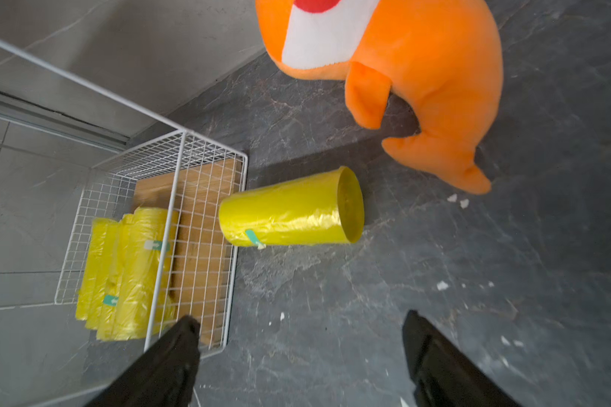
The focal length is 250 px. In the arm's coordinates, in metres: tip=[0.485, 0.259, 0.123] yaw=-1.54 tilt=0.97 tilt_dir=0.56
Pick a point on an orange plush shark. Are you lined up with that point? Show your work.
Orange plush shark: pixel (390, 26)
Spot straight below the gripper: (395, 304)
Gap right in the picture ≈ 0.035 m
Gap up in the picture ≈ 0.151 m
Picture right, in the arm's axes = (cos(yaw), sin(yaw)) = (cos(-1.54), sin(-1.54)) = (0.031, -1.000)
Picture up, in the arm's axes = (-sin(yaw), cos(yaw)) = (1.000, 0.031)
Move = gap right × picture right + gap up × picture up = 0.035 × (0.031, -1.000) + 0.151 × (1.000, 0.031) = (0.152, -0.030) m
New position = tip + move = (0.485, 0.259) + (0.152, -0.030) = (0.637, 0.229) m
Length of the move = √(0.152² + (-0.030)²) = 0.155 m
Lined up (within 0.02 m)? 0.155 ≥ 0.02, so no
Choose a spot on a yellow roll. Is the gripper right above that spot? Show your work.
Yellow roll: pixel (308, 210)
Spot straight below the gripper: (395, 304)
Gap right in the picture ≈ -0.042 m
Gap up in the picture ≈ 0.059 m
Picture right, in the arm's axes = (cos(yaw), sin(yaw)) = (cos(-1.54), sin(-1.54)) = (0.031, -1.000)
Picture up, in the arm's axes = (-sin(yaw), cos(yaw)) = (1.000, 0.031)
Move = gap right × picture right + gap up × picture up = -0.042 × (0.031, -1.000) + 0.059 × (1.000, 0.031) = (0.058, 0.044) m
New position = tip + move = (0.485, 0.259) + (0.058, 0.044) = (0.543, 0.303) m
Length of the move = √(0.058² + 0.044²) = 0.073 m
Lined up (within 0.02 m)? 0.073 ≥ 0.02, so no
